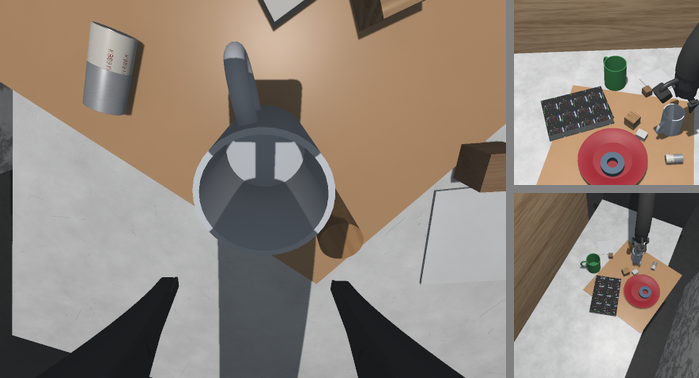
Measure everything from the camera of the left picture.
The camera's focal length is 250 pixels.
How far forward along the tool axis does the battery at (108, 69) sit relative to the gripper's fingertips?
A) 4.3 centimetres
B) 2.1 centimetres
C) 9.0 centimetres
C
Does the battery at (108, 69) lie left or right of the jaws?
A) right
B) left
B
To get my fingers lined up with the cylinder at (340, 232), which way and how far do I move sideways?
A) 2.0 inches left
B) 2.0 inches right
B
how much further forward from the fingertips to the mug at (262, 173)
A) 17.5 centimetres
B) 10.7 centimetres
B
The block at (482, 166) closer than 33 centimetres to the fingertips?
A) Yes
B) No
A
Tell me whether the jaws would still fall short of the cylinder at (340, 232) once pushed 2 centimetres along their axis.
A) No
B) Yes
B
